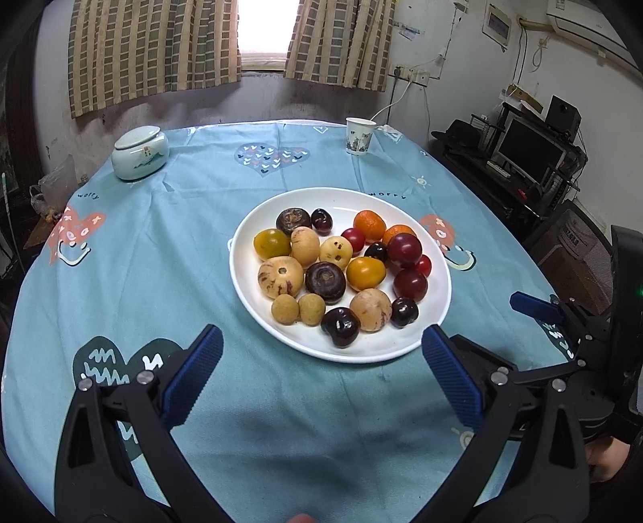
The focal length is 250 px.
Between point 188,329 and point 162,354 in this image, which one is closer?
point 162,354

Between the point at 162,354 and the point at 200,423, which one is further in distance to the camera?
the point at 162,354

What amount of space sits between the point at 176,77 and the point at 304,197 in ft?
2.797

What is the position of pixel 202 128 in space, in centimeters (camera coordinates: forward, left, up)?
(57.3, 33.4, 35.8)

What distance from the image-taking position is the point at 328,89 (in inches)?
38.78

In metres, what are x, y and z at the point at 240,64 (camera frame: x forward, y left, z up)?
(0.782, 0.346, 0.819)

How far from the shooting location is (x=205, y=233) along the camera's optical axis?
305 mm

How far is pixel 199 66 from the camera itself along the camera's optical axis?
678 mm

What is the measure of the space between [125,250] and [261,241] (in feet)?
0.676

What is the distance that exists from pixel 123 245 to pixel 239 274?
0.665ft

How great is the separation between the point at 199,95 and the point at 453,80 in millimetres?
1349

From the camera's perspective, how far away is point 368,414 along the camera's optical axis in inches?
7.13

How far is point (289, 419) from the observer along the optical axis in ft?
0.559

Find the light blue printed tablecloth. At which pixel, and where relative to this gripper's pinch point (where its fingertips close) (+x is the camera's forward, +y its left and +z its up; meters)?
[161,250], offset (0.143, 0.208, 0.042)

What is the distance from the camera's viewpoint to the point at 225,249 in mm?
291

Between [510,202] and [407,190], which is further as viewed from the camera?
[510,202]

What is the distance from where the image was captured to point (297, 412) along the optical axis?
176 mm

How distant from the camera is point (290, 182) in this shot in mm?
424

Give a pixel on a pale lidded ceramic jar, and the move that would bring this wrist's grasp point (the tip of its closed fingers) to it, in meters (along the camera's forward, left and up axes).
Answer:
[140, 152], offset (0.220, 0.349, 0.233)
